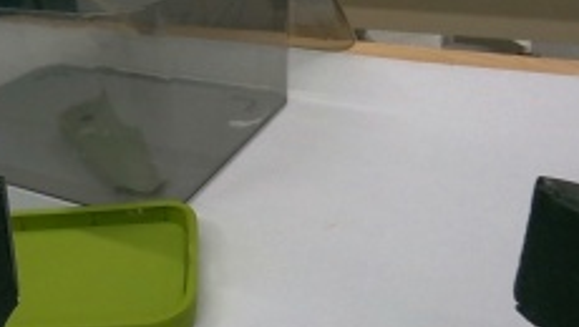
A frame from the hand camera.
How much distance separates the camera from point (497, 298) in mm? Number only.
207

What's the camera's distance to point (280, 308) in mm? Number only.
203

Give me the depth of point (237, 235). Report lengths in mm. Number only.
241

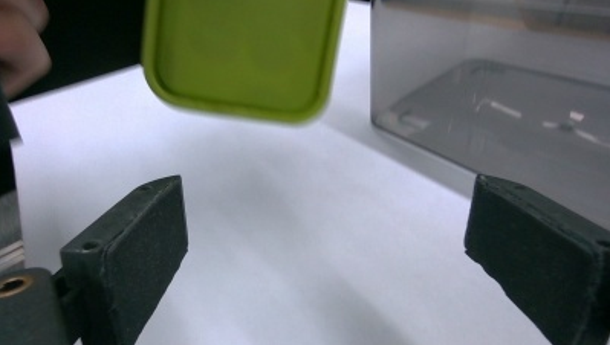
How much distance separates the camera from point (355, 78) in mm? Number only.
329

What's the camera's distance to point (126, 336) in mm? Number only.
64

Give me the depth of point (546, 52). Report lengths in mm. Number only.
145

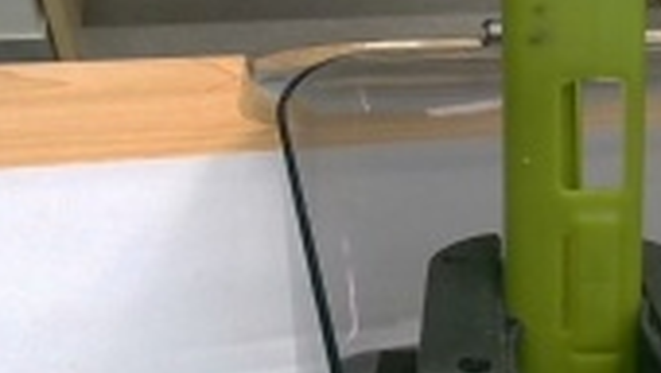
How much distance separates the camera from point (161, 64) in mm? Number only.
395

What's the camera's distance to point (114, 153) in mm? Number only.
345

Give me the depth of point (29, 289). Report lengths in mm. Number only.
264

